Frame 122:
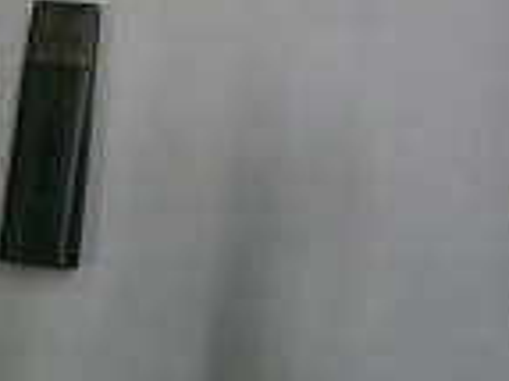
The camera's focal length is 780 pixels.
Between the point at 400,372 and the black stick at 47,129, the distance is four inches.
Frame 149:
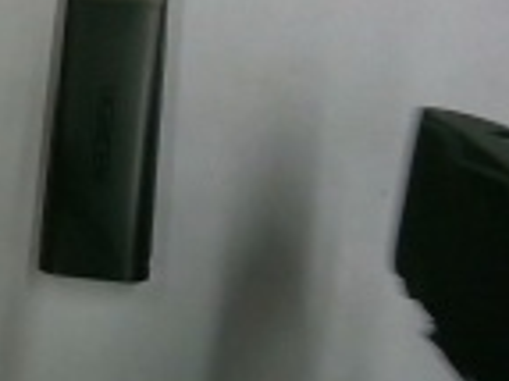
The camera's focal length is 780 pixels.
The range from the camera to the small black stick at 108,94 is five inches.
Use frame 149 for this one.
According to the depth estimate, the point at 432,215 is four inches from the camera.
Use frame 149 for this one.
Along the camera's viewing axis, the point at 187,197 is five inches out.
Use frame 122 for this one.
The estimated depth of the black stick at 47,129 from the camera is seven inches.
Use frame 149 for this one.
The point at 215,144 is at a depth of five inches.
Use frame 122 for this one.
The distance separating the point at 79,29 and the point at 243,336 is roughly three inches.
